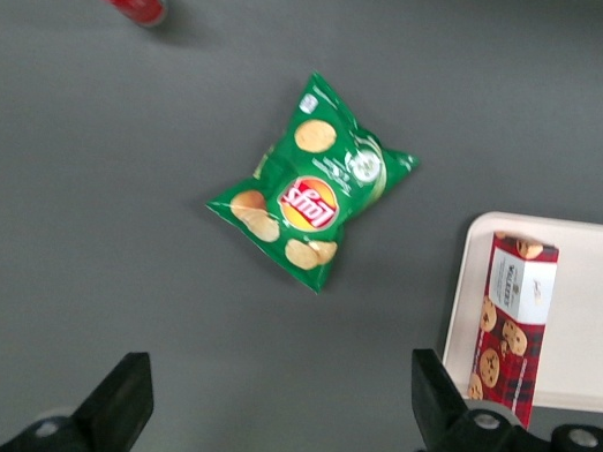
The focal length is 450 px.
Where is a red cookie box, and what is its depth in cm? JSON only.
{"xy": [519, 286], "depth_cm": 52.1}
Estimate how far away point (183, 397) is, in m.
0.616
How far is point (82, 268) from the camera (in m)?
0.580
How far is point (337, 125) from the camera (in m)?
0.505
